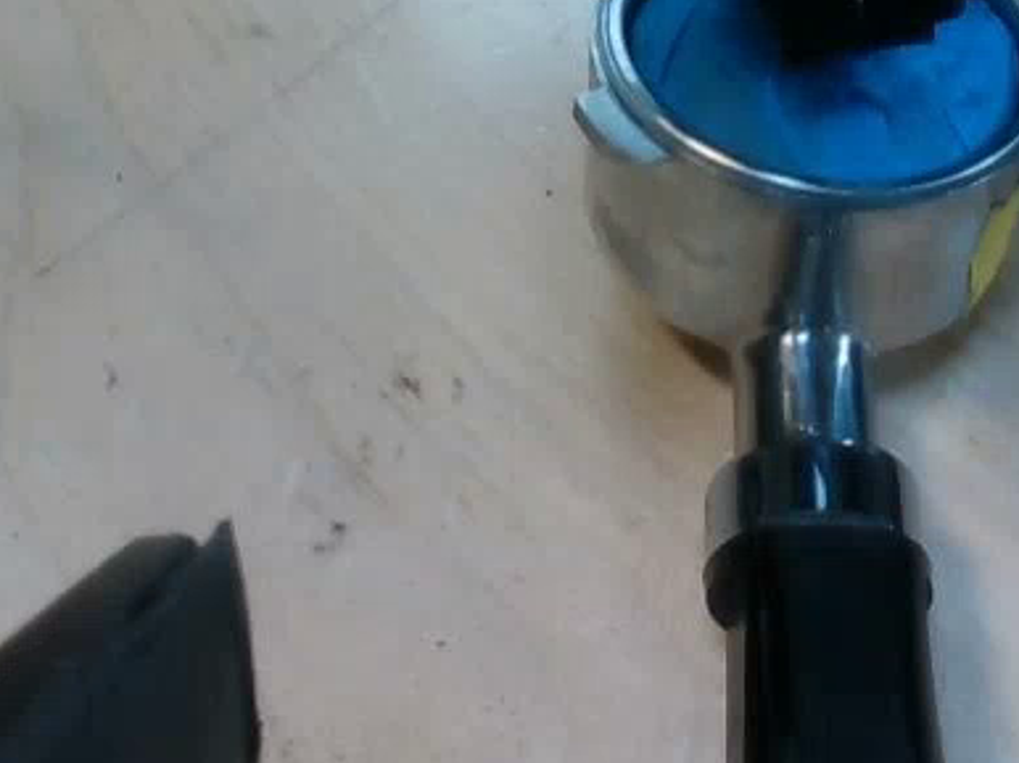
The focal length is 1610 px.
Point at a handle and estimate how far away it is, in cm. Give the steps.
Position in the image: (819, 600)
Edges: (729, 704), (929, 687)
Span in pixels = √((929 − 729)² + (704 − 687)²) = 201 px
Real span ≈ 2.2 cm
Depth = focal length × real span ÷ span in pixels = 1610 × 2.2 ÷ 201 = 17.6 cm
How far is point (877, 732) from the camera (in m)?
0.169
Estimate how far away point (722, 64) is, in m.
0.196
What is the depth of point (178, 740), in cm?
9.6
